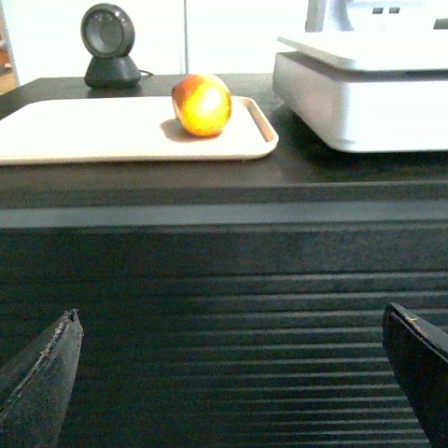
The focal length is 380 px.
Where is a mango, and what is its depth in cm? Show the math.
Location: (201, 105)
Edge pixels: (173, 105), (231, 105)
Apparent size = 231 − 173 = 58 px
True size ≈ 6.0 cm
Depth = focal length × true size / apparent size = 380 × 6.0 / 58 = 39.3 cm
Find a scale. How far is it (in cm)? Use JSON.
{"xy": [385, 111], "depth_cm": 29.0}
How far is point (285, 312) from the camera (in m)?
0.354
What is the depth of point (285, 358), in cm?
38.2
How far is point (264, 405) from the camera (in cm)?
41.5
